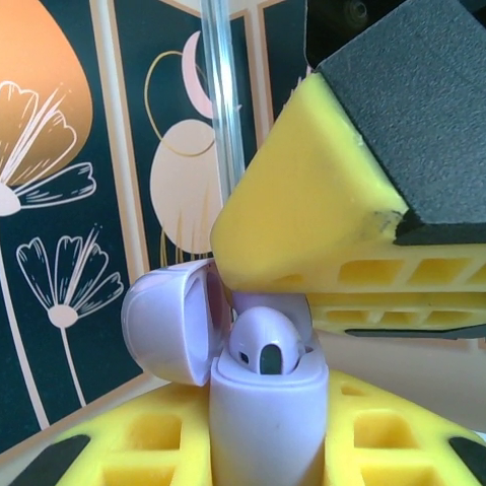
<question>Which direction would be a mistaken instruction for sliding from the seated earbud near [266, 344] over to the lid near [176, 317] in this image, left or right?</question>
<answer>right</answer>
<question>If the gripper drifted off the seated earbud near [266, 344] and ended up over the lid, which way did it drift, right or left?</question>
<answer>left</answer>
